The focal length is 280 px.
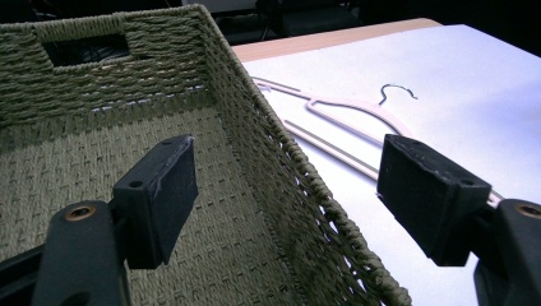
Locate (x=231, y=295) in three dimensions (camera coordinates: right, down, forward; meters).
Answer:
(-0.030, 0.110, 0.214)

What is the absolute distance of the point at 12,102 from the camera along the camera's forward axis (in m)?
0.306

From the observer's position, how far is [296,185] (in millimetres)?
176

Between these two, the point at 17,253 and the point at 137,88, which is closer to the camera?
the point at 17,253

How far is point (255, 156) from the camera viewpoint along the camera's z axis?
244mm

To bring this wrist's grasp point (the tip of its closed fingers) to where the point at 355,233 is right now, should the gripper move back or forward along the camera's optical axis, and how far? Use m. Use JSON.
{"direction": "forward", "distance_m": 0.022}

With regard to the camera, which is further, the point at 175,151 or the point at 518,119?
the point at 518,119

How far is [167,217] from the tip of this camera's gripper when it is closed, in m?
0.050

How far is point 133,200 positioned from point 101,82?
320 millimetres

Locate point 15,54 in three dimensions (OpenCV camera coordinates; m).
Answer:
(-0.259, -0.101, 0.280)

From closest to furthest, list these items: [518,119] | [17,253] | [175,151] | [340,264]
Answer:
[175,151] < [340,264] < [17,253] < [518,119]

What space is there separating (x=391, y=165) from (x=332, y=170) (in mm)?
218

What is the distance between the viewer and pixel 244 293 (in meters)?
0.215

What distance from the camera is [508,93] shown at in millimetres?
445

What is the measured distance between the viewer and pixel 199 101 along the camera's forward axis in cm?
37.7

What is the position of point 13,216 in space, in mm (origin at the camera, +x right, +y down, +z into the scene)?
(-234, 57, 250)

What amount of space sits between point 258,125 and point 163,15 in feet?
0.643

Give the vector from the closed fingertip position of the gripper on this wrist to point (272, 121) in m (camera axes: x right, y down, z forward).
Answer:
(-0.004, -0.017, 0.081)

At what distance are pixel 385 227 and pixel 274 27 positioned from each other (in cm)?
108.3

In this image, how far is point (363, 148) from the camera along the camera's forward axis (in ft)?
1.111

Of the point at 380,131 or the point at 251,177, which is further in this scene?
the point at 380,131

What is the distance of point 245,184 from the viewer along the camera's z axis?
0.287m

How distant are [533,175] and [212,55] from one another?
402 millimetres

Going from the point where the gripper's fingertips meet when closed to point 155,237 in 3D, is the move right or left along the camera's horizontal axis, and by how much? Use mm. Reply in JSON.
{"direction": "left", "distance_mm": 37}

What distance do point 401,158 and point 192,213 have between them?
212 millimetres

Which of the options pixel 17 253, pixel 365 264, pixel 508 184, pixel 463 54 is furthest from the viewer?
pixel 463 54

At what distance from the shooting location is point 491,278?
0.066 metres
